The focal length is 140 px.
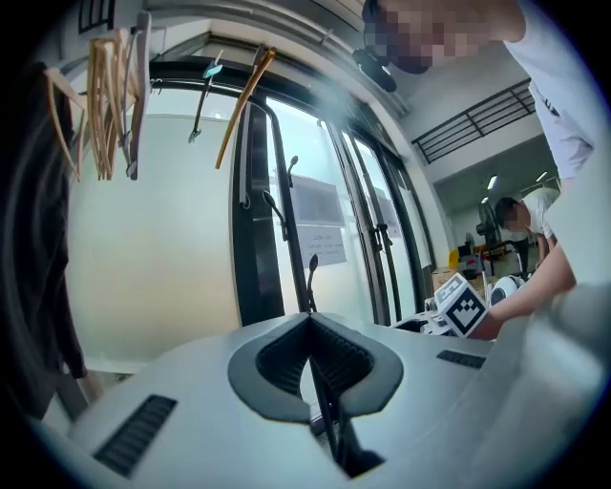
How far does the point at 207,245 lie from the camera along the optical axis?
476 mm

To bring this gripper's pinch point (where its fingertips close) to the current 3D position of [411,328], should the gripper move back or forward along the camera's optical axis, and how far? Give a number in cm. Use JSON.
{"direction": "forward", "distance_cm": 9.8}

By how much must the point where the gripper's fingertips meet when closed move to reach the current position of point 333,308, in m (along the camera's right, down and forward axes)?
(0.132, 0.276, 0.574)

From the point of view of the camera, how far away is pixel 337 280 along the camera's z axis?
2.419ft

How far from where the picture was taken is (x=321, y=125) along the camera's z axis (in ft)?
3.465

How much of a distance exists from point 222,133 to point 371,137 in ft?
5.764

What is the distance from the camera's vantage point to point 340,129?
3.813ft

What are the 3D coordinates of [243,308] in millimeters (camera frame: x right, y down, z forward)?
(-199, 209, 417)

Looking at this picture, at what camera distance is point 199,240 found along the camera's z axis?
1.519 ft

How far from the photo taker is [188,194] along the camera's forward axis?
467 millimetres

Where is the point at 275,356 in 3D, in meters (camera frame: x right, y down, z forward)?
(-0.017, 0.063, 0.067)

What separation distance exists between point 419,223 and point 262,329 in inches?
101.33

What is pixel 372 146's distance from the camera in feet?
5.120

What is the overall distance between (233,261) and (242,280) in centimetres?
7.2

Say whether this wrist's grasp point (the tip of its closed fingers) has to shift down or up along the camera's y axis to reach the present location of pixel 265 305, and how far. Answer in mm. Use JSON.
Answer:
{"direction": "down", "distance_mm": 179}

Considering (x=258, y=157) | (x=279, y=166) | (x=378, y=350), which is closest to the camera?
(x=378, y=350)

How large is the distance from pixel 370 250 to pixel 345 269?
0.820 ft

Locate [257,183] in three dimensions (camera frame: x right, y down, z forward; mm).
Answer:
(-220, -268, 606)

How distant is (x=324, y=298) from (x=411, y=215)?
74.72 inches

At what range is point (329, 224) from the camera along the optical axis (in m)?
0.800

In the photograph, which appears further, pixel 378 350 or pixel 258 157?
pixel 258 157

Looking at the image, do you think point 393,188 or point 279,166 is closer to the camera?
point 279,166

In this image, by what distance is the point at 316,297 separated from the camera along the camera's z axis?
0.648 metres

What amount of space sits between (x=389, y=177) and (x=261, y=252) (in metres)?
1.680

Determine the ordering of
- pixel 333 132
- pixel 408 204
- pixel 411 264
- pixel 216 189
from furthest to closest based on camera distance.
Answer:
1. pixel 408 204
2. pixel 411 264
3. pixel 333 132
4. pixel 216 189

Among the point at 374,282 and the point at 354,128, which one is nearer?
the point at 374,282

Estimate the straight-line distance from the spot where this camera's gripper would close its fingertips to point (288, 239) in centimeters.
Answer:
19.7
